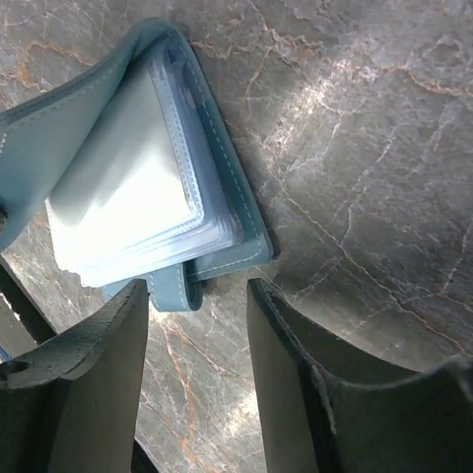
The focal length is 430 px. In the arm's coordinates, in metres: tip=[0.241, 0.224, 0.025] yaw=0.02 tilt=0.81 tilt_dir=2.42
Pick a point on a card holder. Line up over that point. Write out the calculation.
Card holder: pixel (38, 132)
Spot straight below the gripper: (221, 273)
Offset right in the picture ~ -0.037 m
Offset up in the picture ~ 0.054 m
Picture right, in the arm's axes = (cos(yaw), sin(yaw)) = (cos(0.02), sin(0.02)) = (1.000, 0.020)
Picture up, in the arm's axes = (-sin(yaw), cos(yaw)) = (-0.020, 1.000)
Move = offset right * picture right + offset up * picture up = -0.037 * (1.000, 0.020) + 0.054 * (-0.020, 1.000) = (-0.038, 0.053) m
Goal = tip + move = (0.241, 0.224) + (-0.038, 0.053) = (0.203, 0.277) m
Length of the move = sqrt((-0.038)**2 + 0.053**2) = 0.065 m
Lined up already (within 0.02 m)? 0.065 >= 0.02, so no
